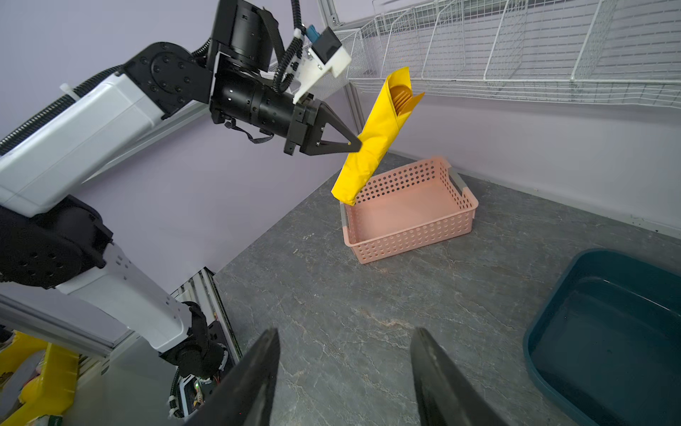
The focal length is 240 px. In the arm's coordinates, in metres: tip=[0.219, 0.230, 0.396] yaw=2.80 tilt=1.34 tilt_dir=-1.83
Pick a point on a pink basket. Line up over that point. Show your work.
Pink basket: at (409, 230)
Going straight down, the gripper lands: below the image
Gap right in the image ≈ 0.054 m
Gap up in the image ≈ 0.317 m
Image right, in the arm's axes = (cos(yaw), sin(yaw)) = (cos(2.80), sin(2.80)) = (-0.942, 0.335)
Image up, in the arm's axes = (-sin(yaw), cos(yaw)) = (-0.335, -0.942)
Move = gap right × image right + gap up × image up = 0.054 × (-0.942, 0.335) + 0.317 × (-0.335, -0.942) = (-0.157, -0.281) m
Goal = tip + move = (0.219, 0.230) + (-0.157, -0.281) = (0.062, -0.051) m
Distance to move = √((-0.157)² + (-0.281)²) = 0.322 m
Already lined up (within 0.02 m)? 0.322 ≥ 0.02, so no
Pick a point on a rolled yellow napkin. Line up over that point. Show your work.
Rolled yellow napkin: at (379, 125)
Going straight down, the gripper lands: below the image
Gap right in the image ≈ 0.038 m
Gap up in the image ≈ 0.291 m
Image right, in the arm's axes = (cos(yaw), sin(yaw)) = (cos(2.80), sin(2.80)) = (-0.942, 0.335)
Image up, in the arm's axes = (-sin(yaw), cos(yaw)) = (-0.335, -0.942)
Move = gap right × image right + gap up × image up = 0.038 × (-0.942, 0.335) + 0.291 × (-0.335, -0.942) = (-0.133, -0.261) m
Goal = tip + move = (0.219, 0.230) + (-0.133, -0.261) = (0.086, -0.031) m
Distance to move = √((-0.133)² + (-0.261)²) = 0.293 m
Already lined up (within 0.02 m)? 0.293 ≥ 0.02, so no
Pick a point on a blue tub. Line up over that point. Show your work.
Blue tub: at (545, 325)
Going straight down, the gripper lands: below the image
Gap right in the image ≈ 0.218 m
Gap up in the image ≈ 0.128 m
Image right, in the arm's axes = (cos(yaw), sin(yaw)) = (cos(2.80), sin(2.80)) = (-0.942, 0.335)
Image up, in the arm's axes = (-sin(yaw), cos(yaw)) = (-0.335, -0.942)
Move = gap right × image right + gap up × image up = 0.218 × (-0.942, 0.335) + 0.128 × (-0.335, -0.942) = (-0.248, -0.048) m
Goal = tip + move = (0.219, 0.230) + (-0.248, -0.048) = (-0.029, 0.182) m
Distance to move = √((-0.248)² + (-0.048)²) = 0.253 m
Already lined up (within 0.02 m)? 0.253 ≥ 0.02, so no
